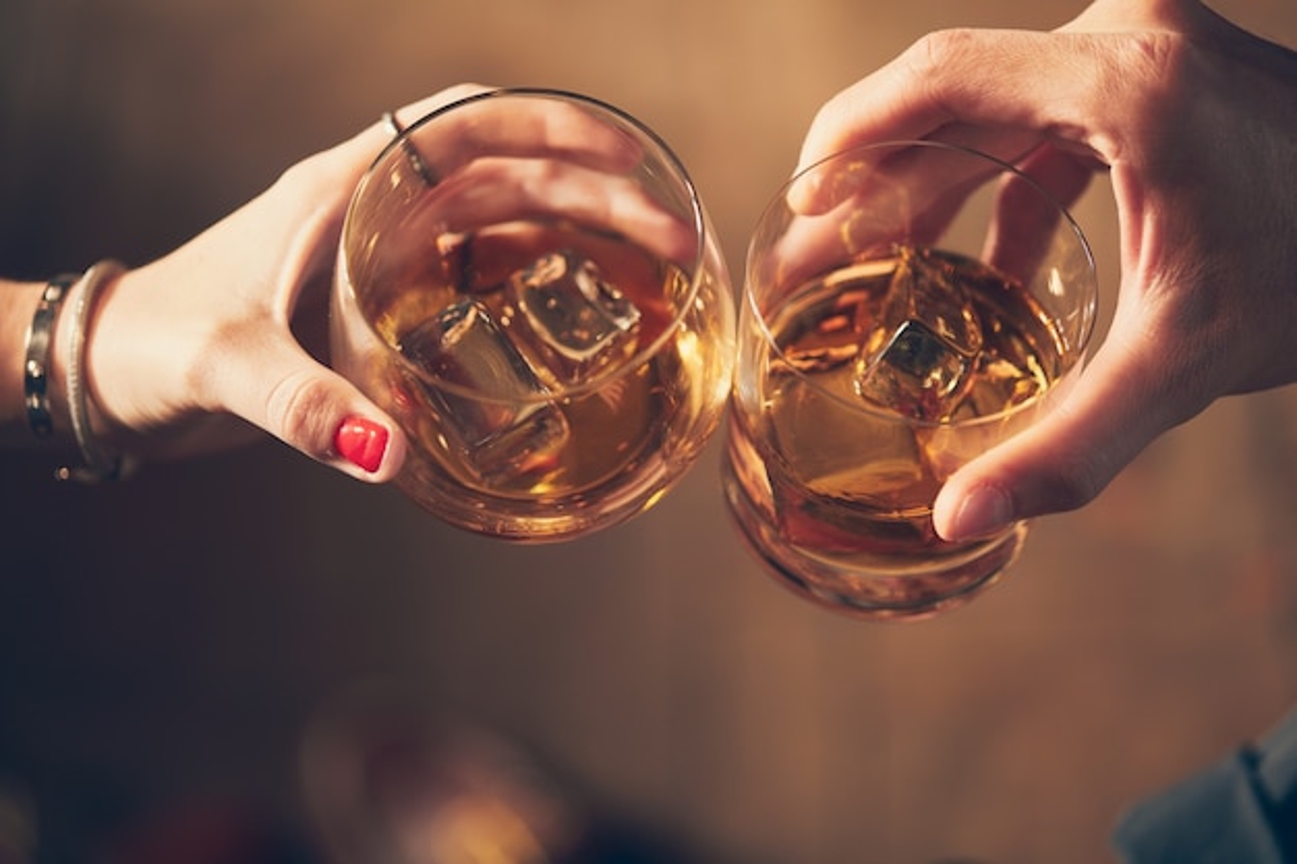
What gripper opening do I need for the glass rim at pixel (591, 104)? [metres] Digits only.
0.074
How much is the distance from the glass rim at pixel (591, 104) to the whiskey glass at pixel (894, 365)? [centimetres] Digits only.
8.7
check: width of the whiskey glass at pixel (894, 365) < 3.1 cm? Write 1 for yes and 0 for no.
0
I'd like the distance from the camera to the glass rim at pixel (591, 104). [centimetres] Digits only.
43.7
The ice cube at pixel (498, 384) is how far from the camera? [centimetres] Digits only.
42.3
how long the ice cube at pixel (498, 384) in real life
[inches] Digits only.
1.5
